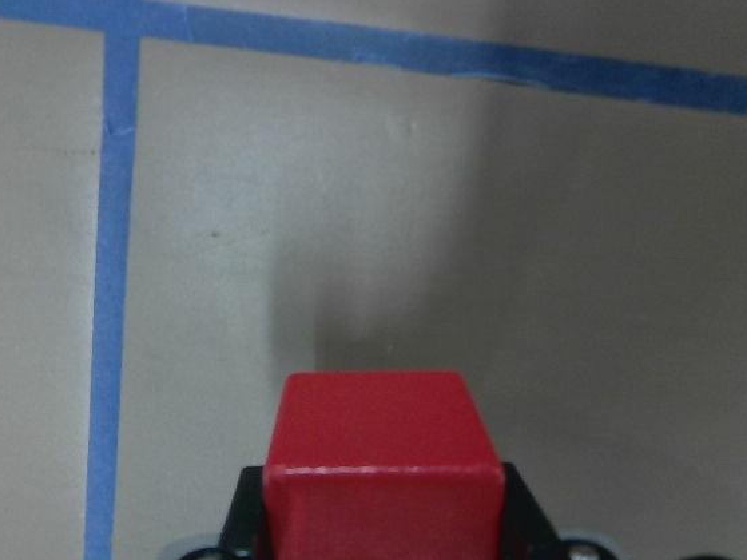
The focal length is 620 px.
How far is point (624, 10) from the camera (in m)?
0.166
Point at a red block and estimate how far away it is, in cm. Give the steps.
Location: (384, 475)
Edge pixels: (265, 483), (503, 483)
Apparent size = 503 − 265 = 238 px
Physical size ≈ 4.8 cm
Depth = focal length × physical size / apparent size = 620 × 4.8 / 238 = 12.5 cm
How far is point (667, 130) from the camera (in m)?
0.174
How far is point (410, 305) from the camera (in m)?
0.191
